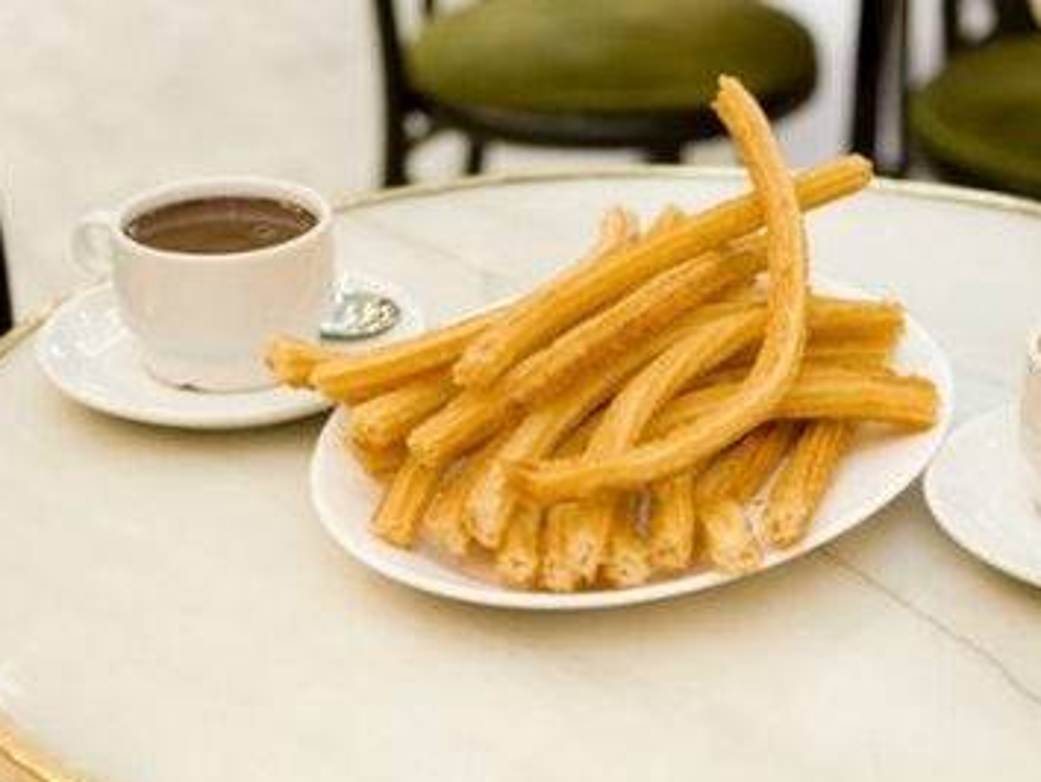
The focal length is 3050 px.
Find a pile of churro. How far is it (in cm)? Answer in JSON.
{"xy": [633, 395], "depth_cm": 116.7}
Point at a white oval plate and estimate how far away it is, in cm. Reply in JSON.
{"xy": [474, 586], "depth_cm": 112.8}
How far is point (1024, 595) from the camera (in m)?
1.15
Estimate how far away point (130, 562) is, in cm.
117.8
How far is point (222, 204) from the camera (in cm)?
128.1
